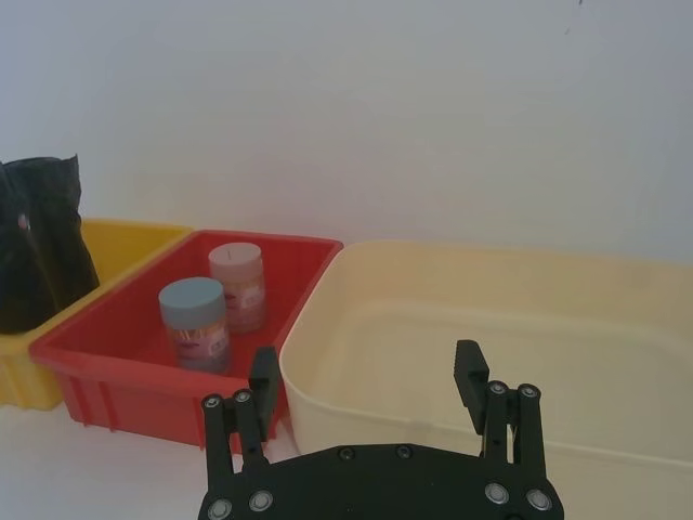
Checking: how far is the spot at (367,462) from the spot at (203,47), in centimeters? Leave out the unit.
47.5
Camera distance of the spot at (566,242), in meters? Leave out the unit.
0.463
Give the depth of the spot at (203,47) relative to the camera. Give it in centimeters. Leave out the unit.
45.6
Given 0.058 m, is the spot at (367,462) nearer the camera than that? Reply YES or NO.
NO
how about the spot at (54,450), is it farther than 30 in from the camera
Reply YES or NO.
NO
